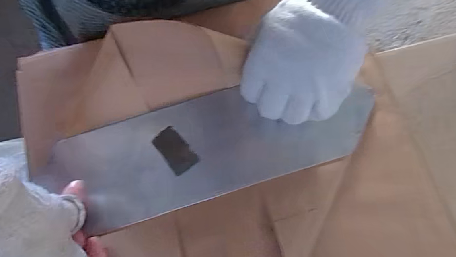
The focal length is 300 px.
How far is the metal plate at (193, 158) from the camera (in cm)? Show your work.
Edge pixels: (62, 181), (361, 85)
Physical size: about 30.7 cm
Size in the image = sqrt((361 - 62)^2 + (181 - 85)^2) = 314 px
Depth = focal length * physical size / size in the image = 300 * 30.7 / 314 = 29.3 cm
